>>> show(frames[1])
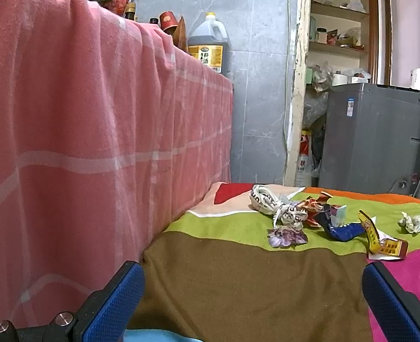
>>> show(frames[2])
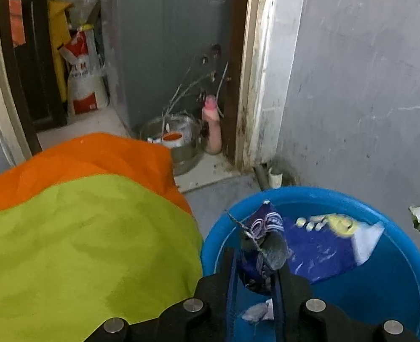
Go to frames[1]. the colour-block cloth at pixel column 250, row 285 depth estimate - 23 centimetres
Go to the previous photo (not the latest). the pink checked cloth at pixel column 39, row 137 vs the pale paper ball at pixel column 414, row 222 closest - the pink checked cloth
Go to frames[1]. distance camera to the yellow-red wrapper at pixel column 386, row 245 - 25 centimetres
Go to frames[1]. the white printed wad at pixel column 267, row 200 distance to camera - 38 centimetres
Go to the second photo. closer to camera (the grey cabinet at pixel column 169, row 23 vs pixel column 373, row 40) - pixel column 373, row 40
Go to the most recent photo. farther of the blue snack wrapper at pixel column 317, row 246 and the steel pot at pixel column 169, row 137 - the steel pot
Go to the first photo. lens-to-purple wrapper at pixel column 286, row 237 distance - 30 centimetres
